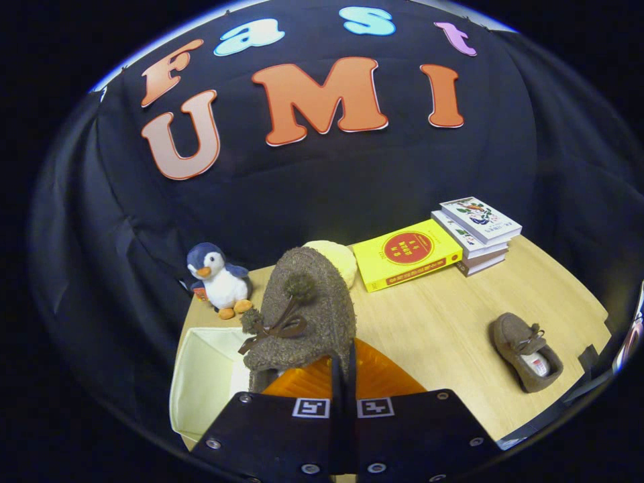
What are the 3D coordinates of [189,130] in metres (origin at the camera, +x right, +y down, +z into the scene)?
(-0.423, -0.396, 0.506)

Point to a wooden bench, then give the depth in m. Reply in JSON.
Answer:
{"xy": [433, 329], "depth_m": 0.379}

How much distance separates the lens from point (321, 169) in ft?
2.080

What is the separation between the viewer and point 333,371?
94 mm

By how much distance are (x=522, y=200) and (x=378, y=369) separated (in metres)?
1.163

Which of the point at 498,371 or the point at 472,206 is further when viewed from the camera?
the point at 472,206

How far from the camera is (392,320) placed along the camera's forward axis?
0.428 metres

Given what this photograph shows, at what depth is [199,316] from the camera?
552 mm

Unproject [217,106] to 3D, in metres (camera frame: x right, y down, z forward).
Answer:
(-0.325, -0.457, 0.477)

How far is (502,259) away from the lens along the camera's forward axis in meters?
0.484

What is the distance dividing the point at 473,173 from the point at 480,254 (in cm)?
44.5

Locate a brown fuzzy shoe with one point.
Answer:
(305, 315)

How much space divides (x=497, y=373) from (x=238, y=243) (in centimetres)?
84.2

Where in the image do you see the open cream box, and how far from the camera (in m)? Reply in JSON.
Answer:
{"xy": [204, 376], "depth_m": 0.277}

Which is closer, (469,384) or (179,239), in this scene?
(469,384)

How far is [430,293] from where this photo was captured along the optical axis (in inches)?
18.58

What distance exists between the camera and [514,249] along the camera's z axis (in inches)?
19.70

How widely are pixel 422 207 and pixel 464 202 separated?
160 mm

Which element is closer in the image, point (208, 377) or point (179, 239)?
point (208, 377)

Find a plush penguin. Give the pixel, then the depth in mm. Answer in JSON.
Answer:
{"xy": [219, 278], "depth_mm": 498}

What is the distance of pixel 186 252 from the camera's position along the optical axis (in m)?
0.791
